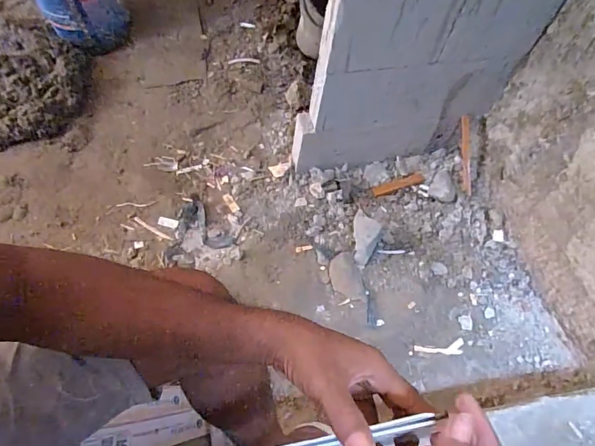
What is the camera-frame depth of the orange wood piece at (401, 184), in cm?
136.2
